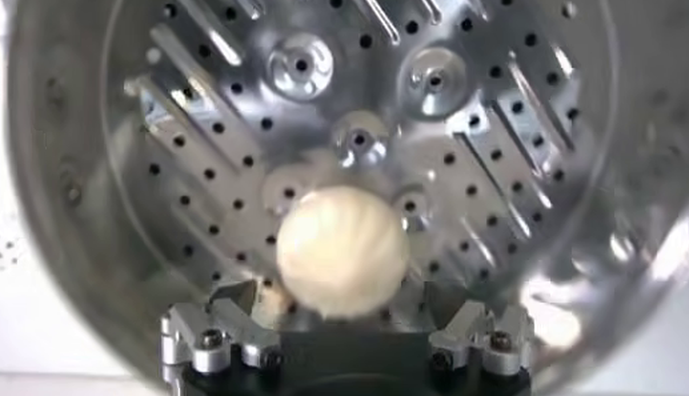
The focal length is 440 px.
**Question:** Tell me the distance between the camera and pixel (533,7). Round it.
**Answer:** 0.22 meters

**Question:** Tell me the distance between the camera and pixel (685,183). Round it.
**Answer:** 0.20 meters

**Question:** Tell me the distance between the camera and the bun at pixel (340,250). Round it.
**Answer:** 0.23 meters

